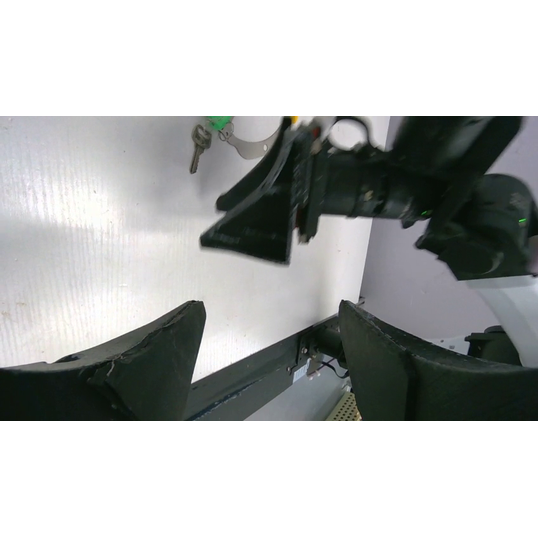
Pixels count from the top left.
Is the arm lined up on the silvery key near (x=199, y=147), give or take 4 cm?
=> no
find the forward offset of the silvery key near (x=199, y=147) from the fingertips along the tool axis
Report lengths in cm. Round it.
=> about 23 cm
